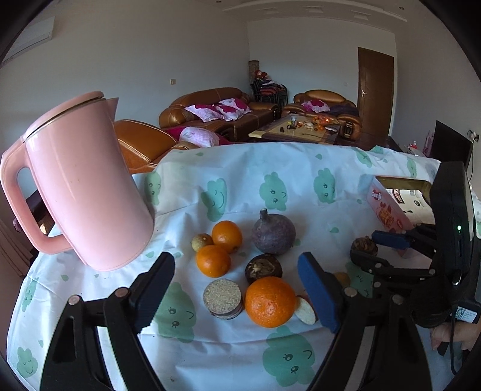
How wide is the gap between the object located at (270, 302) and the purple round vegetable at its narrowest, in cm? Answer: Around 4.3 centimeters.
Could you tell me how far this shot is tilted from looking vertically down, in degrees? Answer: Around 55 deg.
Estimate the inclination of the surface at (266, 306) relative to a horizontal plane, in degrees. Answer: Around 42 deg.
